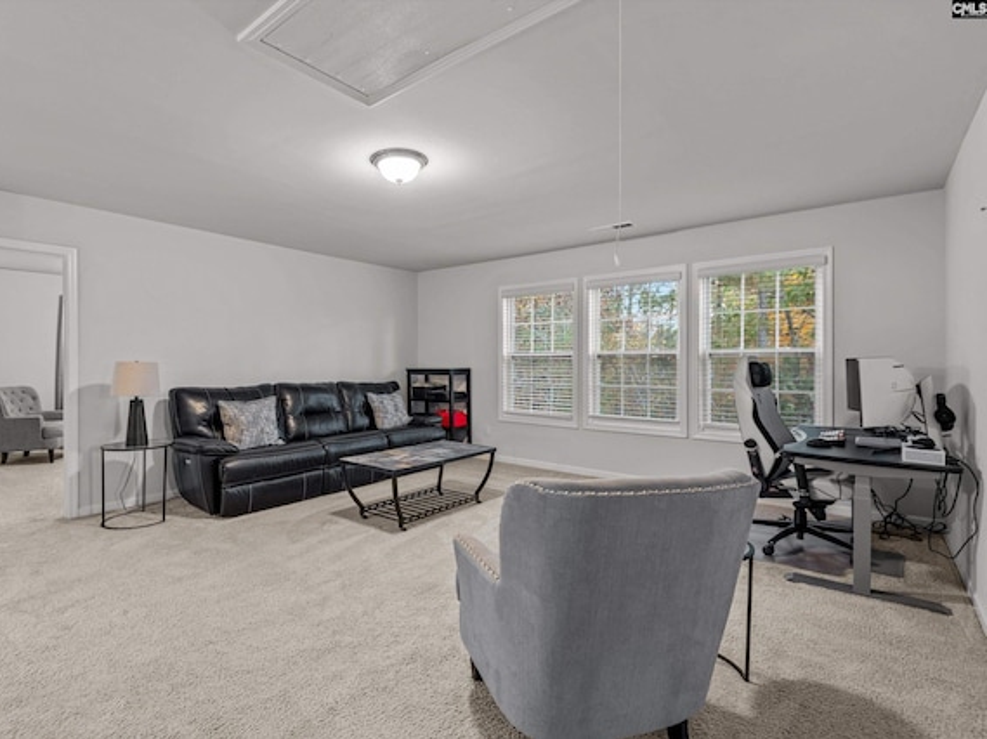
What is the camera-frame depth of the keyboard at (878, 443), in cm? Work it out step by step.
Opposite edges: (853, 441), (902, 444)
True span parallel to the image plane ≈ 27.8 cm
Apparent span = √((902 - 853)² + (444 - 441)²) = 49 px
Focal length ≈ 540 px
Depth = focal length · true span / apparent span = 540 · 27.8 / 49 = 306.4 cm
